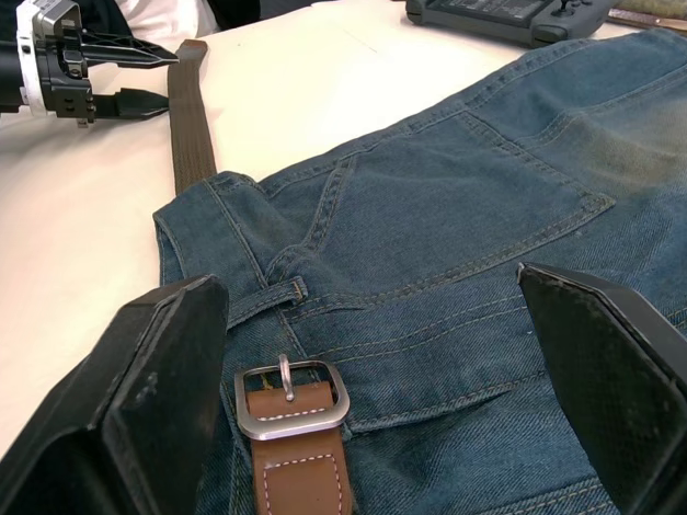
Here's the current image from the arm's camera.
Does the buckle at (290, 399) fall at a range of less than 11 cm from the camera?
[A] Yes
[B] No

B

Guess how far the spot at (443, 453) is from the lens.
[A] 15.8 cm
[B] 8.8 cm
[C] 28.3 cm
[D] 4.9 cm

A

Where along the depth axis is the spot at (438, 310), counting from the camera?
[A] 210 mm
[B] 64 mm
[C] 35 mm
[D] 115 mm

A

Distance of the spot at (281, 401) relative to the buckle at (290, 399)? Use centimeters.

0.3 cm

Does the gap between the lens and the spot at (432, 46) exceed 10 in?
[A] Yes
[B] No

A

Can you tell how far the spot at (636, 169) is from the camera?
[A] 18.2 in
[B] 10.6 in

B

